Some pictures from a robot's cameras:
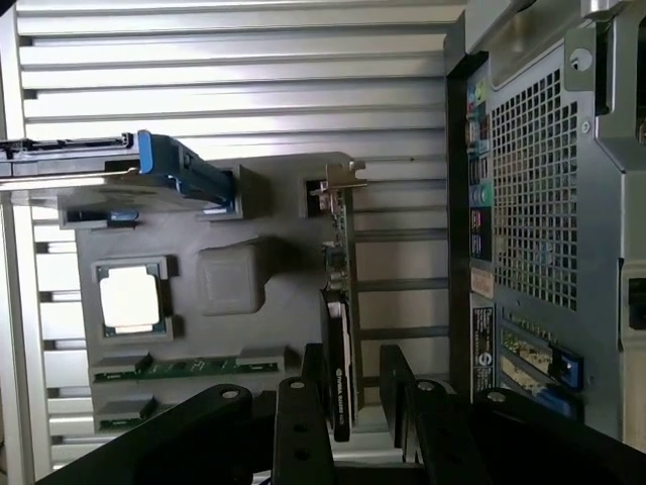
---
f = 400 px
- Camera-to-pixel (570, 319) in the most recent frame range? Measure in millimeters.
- 178 mm
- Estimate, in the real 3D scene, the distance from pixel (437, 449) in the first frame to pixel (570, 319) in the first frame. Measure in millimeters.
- 135 mm
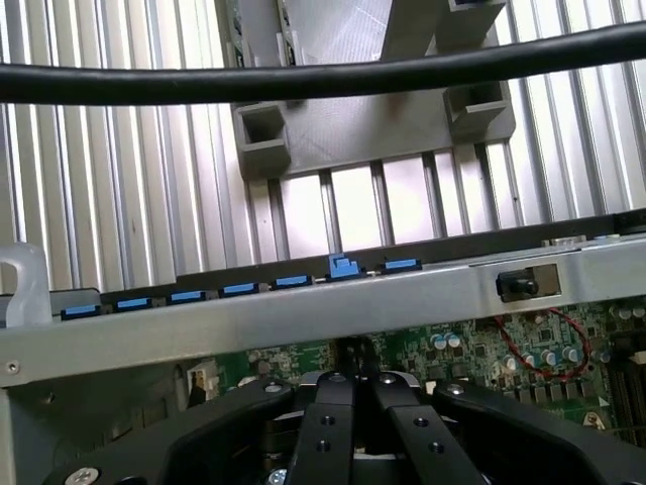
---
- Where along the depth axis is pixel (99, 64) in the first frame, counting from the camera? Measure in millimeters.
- 309 mm
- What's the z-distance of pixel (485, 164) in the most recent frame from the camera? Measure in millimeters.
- 301 mm
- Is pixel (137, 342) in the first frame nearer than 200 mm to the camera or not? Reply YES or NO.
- NO
